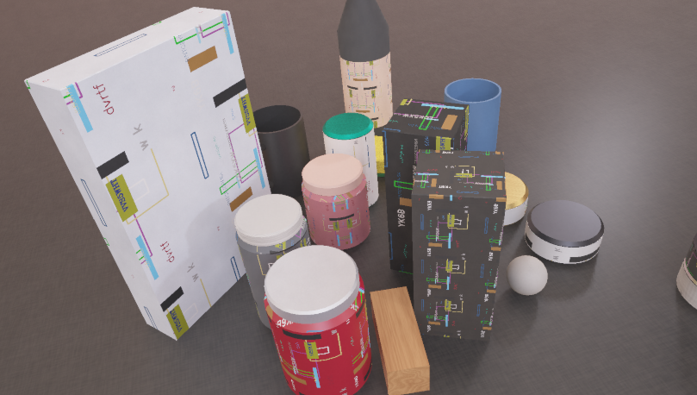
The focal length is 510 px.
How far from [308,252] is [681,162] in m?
0.584

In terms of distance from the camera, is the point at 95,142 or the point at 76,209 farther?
the point at 76,209

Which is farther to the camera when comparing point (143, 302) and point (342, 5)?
point (342, 5)

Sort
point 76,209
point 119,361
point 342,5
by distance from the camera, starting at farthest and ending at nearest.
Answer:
1. point 342,5
2. point 76,209
3. point 119,361

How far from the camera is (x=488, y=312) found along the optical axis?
49.6 cm

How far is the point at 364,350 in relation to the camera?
46.9 centimetres

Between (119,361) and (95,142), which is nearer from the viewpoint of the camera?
(95,142)

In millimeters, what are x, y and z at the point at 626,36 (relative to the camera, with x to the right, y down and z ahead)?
(596, -344, 1103)

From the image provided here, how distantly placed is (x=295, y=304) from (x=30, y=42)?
57.10 inches

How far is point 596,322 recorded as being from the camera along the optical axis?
0.529 m

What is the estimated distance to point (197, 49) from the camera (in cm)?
48.1

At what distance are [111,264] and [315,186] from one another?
0.980 ft

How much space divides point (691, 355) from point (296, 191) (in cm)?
50.2

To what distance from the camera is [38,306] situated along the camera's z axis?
62.0 cm

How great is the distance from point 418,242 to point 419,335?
0.313 feet

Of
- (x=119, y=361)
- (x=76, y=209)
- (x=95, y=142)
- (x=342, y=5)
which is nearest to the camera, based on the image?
(x=95, y=142)

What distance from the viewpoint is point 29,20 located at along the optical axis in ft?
5.400

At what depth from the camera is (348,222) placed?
2.031 feet

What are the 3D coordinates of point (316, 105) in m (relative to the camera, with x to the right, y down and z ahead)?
(-0.061, -0.175, 0.979)

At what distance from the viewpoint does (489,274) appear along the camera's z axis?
465 millimetres

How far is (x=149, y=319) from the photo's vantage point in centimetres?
56.9

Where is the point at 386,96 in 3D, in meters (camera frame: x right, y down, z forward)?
(0.058, -0.155, 0.789)

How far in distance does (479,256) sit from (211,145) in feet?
0.942
